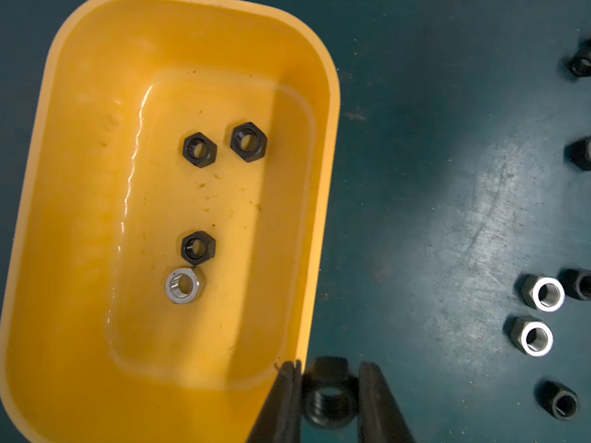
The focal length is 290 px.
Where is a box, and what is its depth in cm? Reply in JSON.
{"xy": [66, 188], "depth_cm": 17.8}
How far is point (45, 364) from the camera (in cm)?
17.3
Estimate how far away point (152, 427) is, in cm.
17.9
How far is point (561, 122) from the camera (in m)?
0.231
